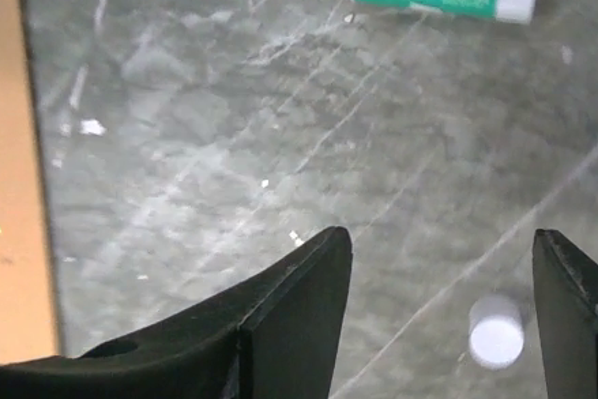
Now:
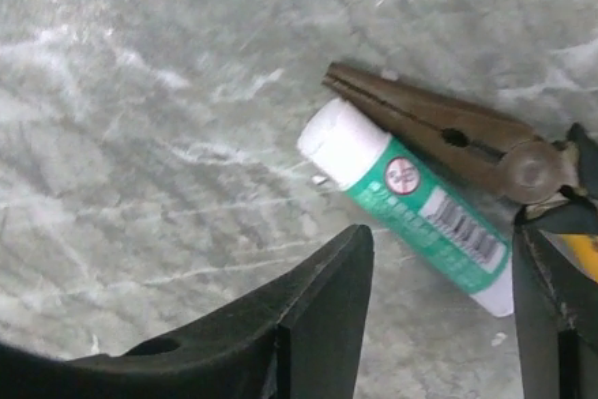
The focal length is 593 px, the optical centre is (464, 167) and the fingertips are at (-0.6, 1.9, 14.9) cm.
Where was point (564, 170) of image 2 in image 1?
out of view
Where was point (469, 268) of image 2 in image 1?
out of view
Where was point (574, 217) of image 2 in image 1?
out of view
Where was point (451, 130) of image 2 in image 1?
out of view
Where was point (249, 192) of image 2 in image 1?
[314, 59]
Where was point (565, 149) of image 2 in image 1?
out of view
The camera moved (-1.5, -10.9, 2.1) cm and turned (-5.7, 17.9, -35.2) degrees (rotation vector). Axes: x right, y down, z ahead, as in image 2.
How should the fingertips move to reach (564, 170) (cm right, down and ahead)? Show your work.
In image 1: out of view, so can't triangulate
Depth ≈ 16.3 cm
Right of the camera = (x − centre x) × depth / focal length = (564 − 464) × 16.3 / 593 = 2.7 cm
Down from the camera = (y − centre y) × depth / focal length = (170 − 167) × 16.3 / 593 = 0.1 cm
Offset = (right, down, depth) − fingertips = (2.7, 0.1, 16.3) − (-0.6, 1.9, 14.9) = (3.3, -1.8, 1.4) cm
Would the fingertips close on that exact spot? no
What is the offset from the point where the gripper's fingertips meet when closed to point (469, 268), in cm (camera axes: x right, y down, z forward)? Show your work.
In image 1: out of view, so can't triangulate
Depth ≈ 16.2 cm
Right of the camera = (x − centre x) × depth / focal length = (469 − 464) × 16.2 / 593 = 0.1 cm
Down from the camera = (y − centre y) × depth / focal length = (268 − 167) × 16.2 / 593 = 2.8 cm
Offset = (right, down, depth) − fingertips = (0.1, 2.8, 16.2) − (-0.6, 1.9, 14.9) = (0.7, 0.9, 1.3) cm
Would the fingertips close on that exact spot? maybe
